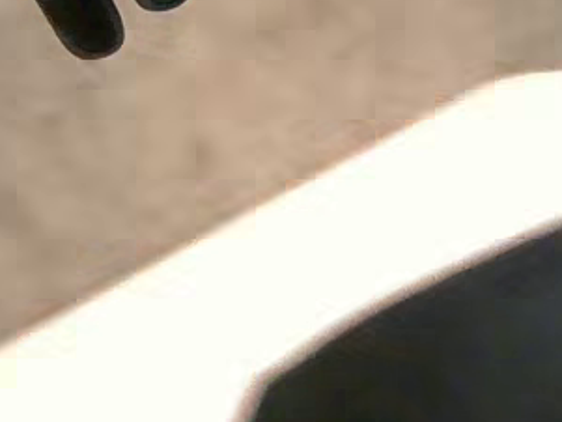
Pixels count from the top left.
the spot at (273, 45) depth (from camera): 0.748 m
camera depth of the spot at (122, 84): 0.669 m
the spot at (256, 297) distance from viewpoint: 0.528 m
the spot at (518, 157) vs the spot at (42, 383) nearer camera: the spot at (42, 383)
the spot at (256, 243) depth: 0.642 m
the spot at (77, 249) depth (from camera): 0.660 m
